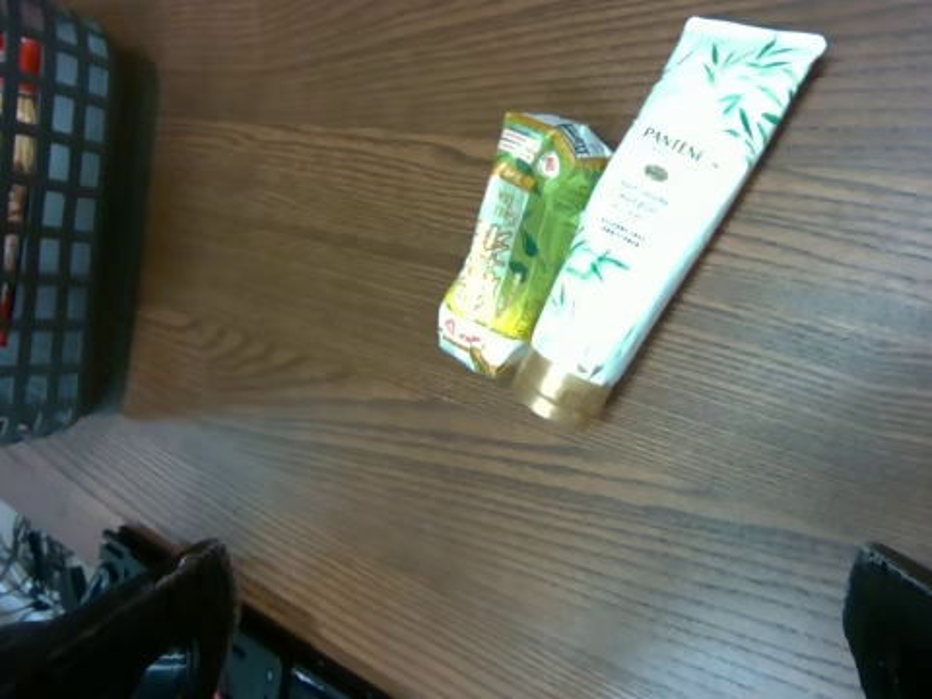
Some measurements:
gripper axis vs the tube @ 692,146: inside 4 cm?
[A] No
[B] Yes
A
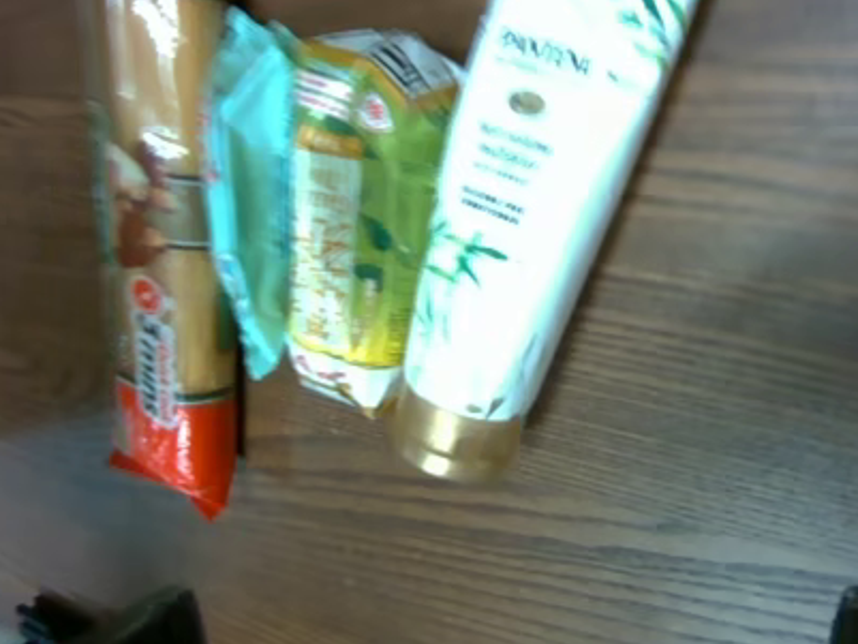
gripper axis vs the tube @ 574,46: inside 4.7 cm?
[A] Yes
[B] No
B
